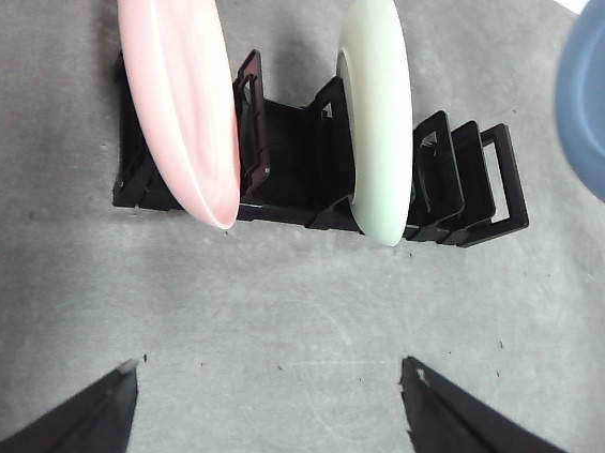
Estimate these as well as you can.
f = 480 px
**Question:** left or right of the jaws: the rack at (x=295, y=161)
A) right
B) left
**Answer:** A) right

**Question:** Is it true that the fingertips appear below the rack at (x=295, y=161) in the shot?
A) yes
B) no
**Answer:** A) yes

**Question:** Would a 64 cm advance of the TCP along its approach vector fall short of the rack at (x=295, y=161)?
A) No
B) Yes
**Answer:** A) No

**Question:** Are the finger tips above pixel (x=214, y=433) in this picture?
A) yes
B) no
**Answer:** A) yes

